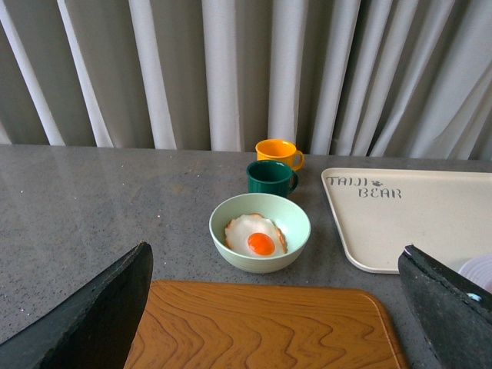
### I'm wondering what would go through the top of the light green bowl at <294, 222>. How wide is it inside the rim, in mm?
124

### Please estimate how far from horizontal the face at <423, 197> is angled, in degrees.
0

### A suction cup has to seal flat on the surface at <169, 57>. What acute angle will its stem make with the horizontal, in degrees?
2

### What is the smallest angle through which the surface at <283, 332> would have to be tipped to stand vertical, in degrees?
89

